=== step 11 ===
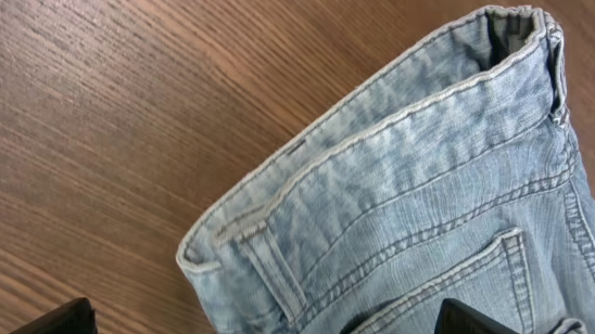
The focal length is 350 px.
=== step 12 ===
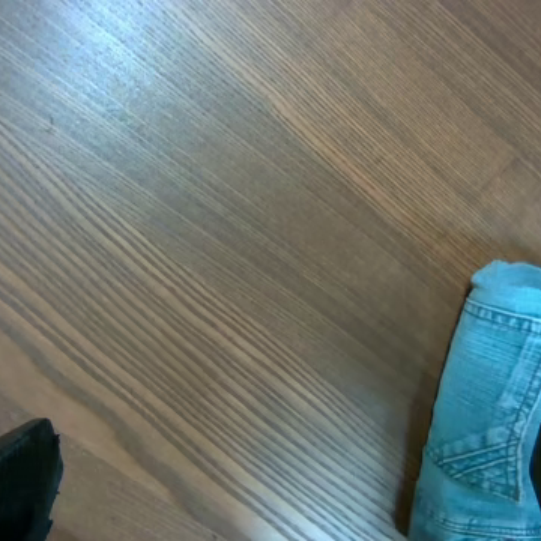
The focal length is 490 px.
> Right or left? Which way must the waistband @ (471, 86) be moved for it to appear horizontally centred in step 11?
left
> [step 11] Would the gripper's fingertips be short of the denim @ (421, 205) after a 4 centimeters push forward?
yes
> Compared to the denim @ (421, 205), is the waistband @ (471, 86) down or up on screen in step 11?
up
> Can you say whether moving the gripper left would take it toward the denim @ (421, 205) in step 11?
no
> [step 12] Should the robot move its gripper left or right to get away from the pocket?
left
